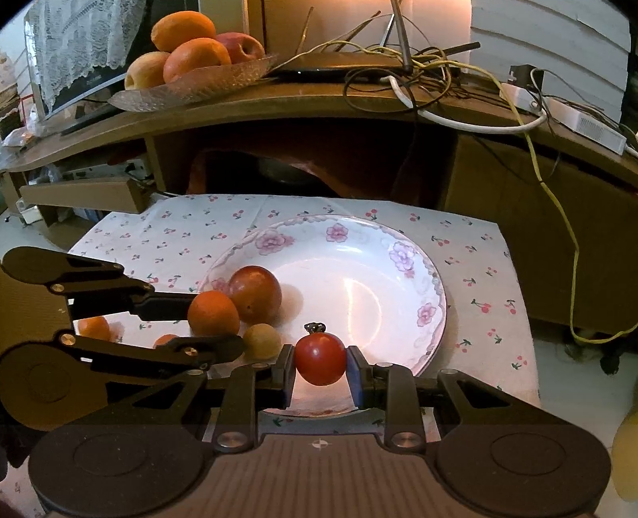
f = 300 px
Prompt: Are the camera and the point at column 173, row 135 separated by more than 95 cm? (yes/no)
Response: no

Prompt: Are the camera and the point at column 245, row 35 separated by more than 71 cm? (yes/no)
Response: no

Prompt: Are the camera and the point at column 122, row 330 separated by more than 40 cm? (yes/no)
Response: no

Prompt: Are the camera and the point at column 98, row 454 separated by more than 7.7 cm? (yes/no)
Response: no

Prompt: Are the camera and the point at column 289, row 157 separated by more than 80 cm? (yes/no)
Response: no

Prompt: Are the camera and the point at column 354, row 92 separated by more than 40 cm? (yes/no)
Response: no

